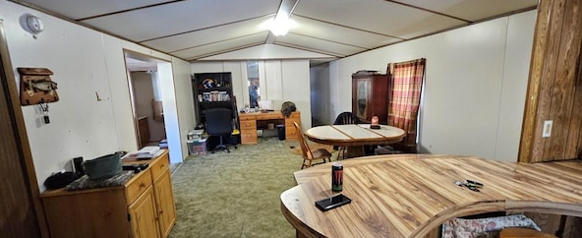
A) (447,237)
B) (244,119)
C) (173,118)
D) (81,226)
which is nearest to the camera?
(447,237)

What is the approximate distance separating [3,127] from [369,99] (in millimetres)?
4197

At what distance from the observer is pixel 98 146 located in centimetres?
226

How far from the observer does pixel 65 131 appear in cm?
190

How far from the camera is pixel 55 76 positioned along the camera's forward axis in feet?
6.13

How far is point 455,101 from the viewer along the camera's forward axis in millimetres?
3035

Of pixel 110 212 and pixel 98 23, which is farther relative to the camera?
pixel 98 23

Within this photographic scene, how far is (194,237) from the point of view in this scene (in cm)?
241

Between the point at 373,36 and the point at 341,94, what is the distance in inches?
104

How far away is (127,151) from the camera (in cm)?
273

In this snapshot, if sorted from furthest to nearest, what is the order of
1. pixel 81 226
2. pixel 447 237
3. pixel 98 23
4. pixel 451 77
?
1. pixel 451 77
2. pixel 98 23
3. pixel 81 226
4. pixel 447 237

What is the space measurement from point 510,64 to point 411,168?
1645mm

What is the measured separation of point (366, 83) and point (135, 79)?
581 centimetres

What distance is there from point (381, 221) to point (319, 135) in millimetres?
2290

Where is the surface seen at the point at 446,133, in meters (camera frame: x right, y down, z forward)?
(2.02, 0.19, 3.22)

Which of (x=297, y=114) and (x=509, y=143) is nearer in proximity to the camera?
(x=509, y=143)

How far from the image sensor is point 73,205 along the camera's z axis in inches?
66.3

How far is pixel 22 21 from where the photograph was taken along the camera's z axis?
1.64 meters

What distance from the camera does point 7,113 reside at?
4.96ft

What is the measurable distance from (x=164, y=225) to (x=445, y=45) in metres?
3.74

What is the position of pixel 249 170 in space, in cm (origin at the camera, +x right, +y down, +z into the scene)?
(-68, 85, 417)

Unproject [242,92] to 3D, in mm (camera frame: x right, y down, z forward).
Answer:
(-1216, -655, 6399)
